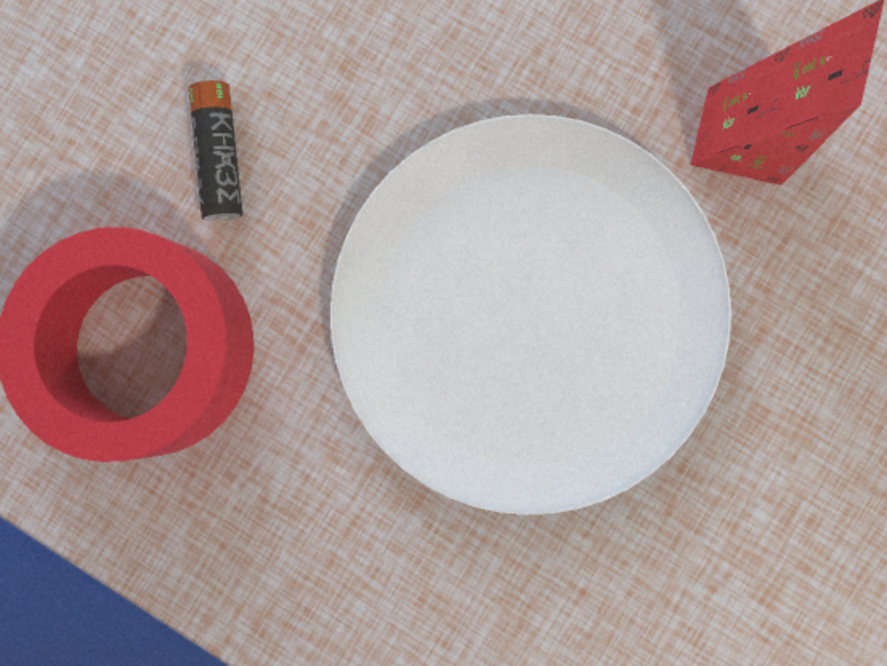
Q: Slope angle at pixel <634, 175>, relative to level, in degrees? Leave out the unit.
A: 25
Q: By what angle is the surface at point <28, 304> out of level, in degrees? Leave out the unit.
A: 0
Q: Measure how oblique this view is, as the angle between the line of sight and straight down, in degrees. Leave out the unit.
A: 7
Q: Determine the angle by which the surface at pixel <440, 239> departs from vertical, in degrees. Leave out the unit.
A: 90
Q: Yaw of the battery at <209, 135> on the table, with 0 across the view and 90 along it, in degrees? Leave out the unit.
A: 83
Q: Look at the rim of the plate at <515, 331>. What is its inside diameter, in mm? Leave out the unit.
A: 199
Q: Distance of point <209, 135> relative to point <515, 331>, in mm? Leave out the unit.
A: 186
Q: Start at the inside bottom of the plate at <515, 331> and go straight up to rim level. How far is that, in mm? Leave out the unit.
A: 12
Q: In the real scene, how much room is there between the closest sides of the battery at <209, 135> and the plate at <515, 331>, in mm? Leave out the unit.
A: 57
